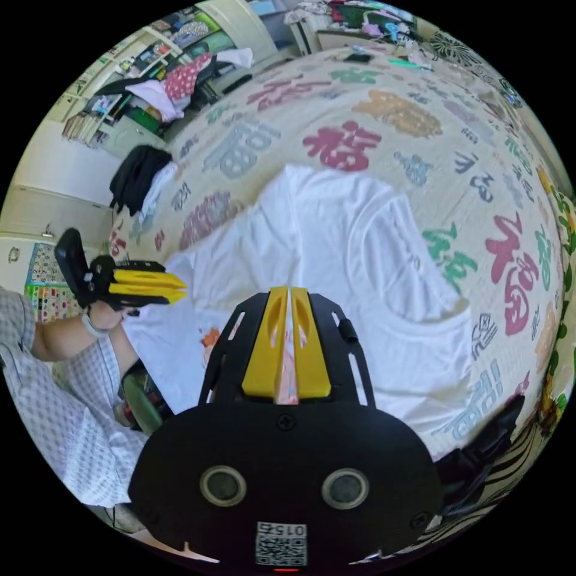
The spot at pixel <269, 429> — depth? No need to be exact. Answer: About 4 centimetres
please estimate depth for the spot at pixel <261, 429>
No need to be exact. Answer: About 4 centimetres
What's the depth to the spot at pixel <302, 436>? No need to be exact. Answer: About 4 centimetres
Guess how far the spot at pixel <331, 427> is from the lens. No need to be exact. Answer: About 4 centimetres
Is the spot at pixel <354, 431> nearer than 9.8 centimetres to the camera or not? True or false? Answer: True
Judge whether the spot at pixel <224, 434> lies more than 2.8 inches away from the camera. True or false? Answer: False
